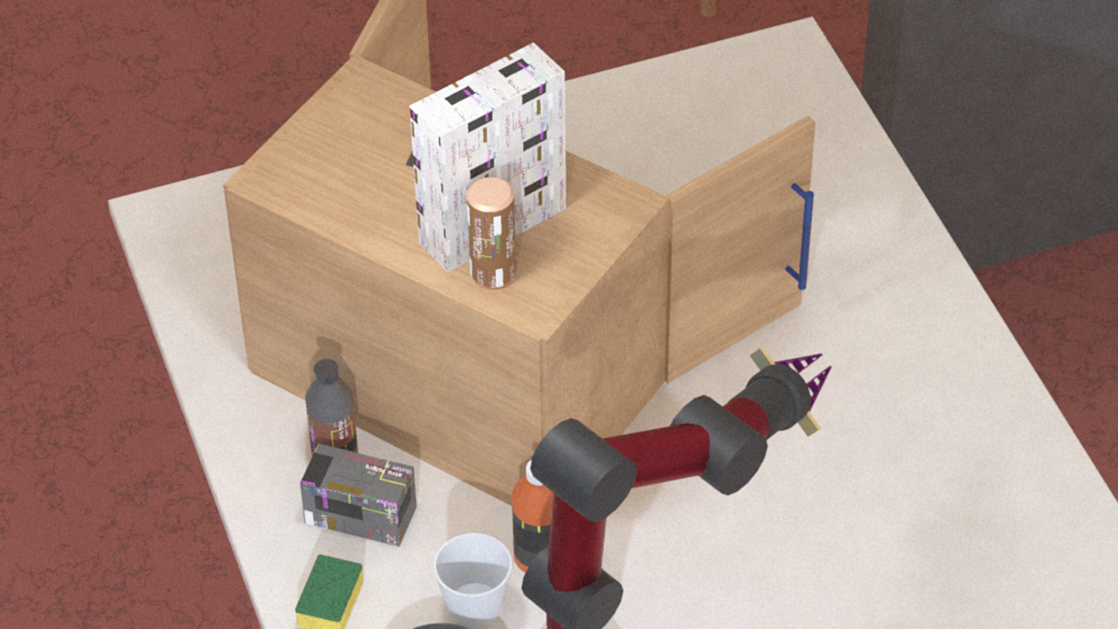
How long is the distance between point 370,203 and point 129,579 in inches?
48.73

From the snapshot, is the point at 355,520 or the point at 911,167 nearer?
the point at 355,520

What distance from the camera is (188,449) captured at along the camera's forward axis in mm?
4598

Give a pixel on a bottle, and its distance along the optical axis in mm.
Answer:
[331,409], 3466 mm

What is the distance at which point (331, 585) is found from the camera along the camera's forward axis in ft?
11.169

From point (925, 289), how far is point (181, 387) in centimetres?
96.3

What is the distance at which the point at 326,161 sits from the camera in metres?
3.449

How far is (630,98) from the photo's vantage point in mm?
3994

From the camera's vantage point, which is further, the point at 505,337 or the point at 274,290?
the point at 274,290

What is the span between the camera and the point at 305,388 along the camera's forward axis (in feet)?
11.870

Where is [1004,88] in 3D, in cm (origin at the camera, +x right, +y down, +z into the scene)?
(69.5, -35.3, 452.2)

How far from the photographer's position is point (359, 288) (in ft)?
11.145

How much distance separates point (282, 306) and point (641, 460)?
631 millimetres

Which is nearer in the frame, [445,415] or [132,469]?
[445,415]

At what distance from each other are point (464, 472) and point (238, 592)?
980 mm

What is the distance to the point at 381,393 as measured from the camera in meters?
3.523

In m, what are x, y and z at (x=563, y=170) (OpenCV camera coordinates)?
(0.005, -0.166, 3.342)

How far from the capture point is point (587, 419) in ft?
11.389
